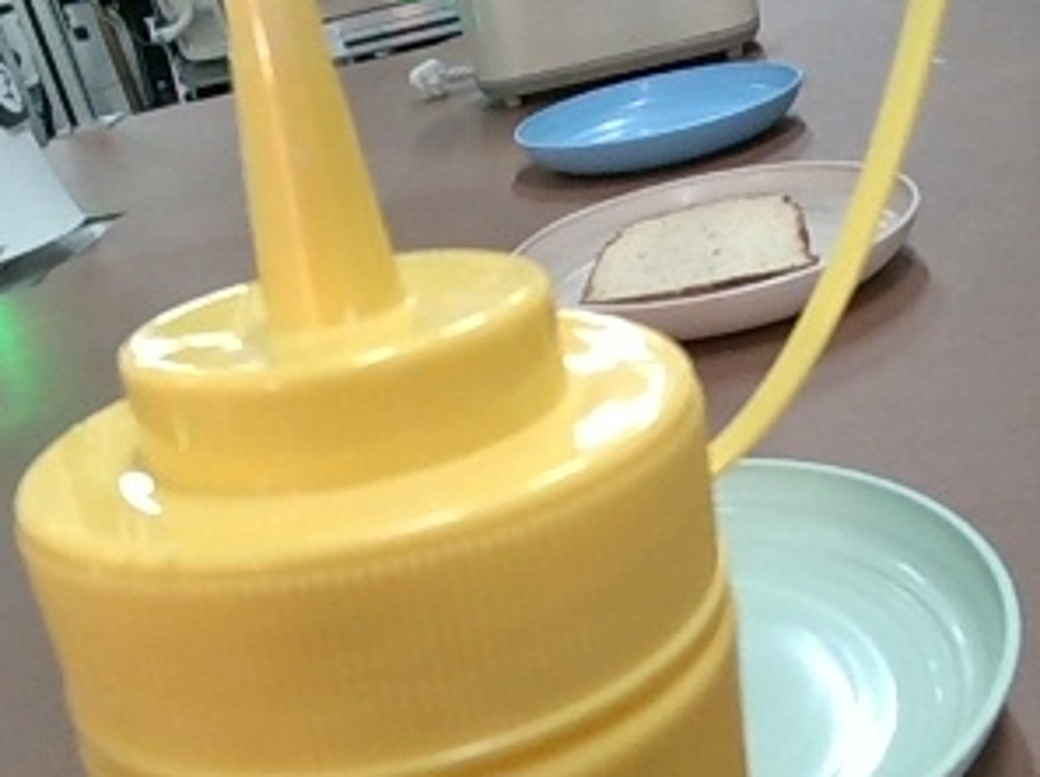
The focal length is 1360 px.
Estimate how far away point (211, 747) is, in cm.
9.4
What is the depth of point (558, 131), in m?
0.948
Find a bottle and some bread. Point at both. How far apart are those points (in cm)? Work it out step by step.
Bottle: at (386, 600), depth: about 8.9 cm
Bread: at (737, 239), depth: about 64.5 cm
Gap in the image plane: about 17.8 cm
Depth gap = 64.5 - 8.9 = 55.6 cm
Distance = sqrt(gap in the image plane^2 + depth gap^2) = sqrt(17.8^2 + 55.6^2) = 58.4 cm
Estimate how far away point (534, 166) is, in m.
0.948
